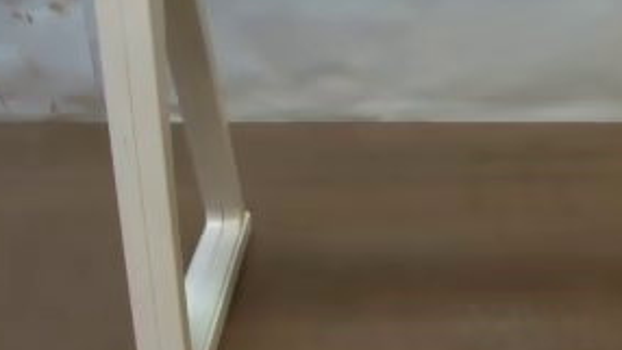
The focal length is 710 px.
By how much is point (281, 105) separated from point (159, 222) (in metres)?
0.33

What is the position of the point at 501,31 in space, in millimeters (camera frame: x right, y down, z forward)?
(161, -121, 589)

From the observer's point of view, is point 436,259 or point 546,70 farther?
point 546,70

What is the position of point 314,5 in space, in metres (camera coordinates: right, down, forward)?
(0.006, -0.138, 0.601)

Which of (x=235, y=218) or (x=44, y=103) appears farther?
(x=44, y=103)

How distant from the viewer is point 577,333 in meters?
0.37

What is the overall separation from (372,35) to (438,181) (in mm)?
148

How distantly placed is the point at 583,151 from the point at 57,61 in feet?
1.44

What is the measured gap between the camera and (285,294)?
0.42 metres

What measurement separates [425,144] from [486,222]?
127 millimetres

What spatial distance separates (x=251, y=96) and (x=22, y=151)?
0.18m

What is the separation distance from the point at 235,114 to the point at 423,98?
0.16 m

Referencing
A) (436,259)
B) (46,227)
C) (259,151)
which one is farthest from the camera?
(259,151)

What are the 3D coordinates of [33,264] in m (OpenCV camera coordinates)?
(-0.164, 0.055, 0.470)

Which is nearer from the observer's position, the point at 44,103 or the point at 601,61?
the point at 601,61

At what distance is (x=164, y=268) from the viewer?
32.8cm

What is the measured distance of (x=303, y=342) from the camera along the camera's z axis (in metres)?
0.39

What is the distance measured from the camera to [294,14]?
0.61 meters

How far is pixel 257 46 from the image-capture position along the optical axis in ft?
2.04

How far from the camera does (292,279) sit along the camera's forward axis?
1.429 ft

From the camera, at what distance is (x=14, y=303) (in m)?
0.44

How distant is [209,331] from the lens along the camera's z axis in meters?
0.38

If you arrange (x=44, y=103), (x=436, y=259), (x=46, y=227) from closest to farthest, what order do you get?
(x=436, y=259), (x=46, y=227), (x=44, y=103)
